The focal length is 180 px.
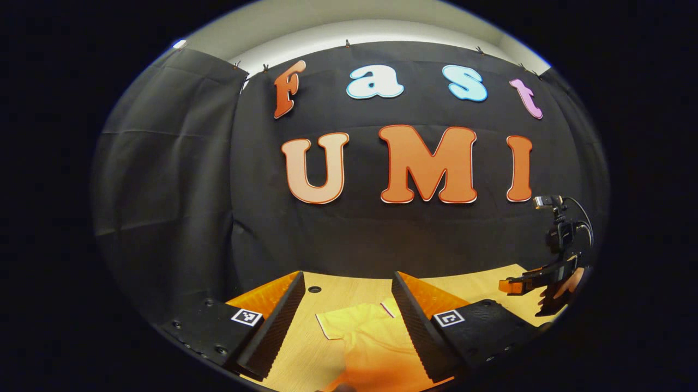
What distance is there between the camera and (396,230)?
653mm

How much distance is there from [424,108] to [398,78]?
208 mm

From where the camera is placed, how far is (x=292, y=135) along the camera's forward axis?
0.737 meters

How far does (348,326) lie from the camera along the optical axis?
0.387m

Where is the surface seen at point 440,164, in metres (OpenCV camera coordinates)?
(0.321, -0.141, 0.541)

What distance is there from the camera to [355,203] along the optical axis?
26.85 inches

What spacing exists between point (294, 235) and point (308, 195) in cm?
23.8

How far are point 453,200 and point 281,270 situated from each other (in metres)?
0.859

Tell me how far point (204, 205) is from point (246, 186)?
23.5 cm

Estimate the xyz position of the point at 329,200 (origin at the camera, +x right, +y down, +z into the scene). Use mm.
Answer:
(-78, 0, 705)

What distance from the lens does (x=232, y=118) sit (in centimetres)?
69.6

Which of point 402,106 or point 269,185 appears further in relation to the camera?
point 269,185

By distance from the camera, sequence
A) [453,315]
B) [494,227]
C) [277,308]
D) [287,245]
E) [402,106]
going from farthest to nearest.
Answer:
[287,245], [402,106], [494,227], [277,308], [453,315]

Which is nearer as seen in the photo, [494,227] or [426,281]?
[494,227]

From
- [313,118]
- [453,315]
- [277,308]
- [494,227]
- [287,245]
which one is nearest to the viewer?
[453,315]

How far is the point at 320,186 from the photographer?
28.18 inches

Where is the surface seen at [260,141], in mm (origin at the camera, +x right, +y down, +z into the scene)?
(-444, -338, 756)

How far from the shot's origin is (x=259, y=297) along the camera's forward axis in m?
0.092

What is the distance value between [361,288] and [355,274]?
0.112 metres

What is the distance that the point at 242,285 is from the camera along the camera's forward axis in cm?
66.7

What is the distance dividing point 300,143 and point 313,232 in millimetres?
455

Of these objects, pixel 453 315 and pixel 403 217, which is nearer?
pixel 453 315

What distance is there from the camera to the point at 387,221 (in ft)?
2.155
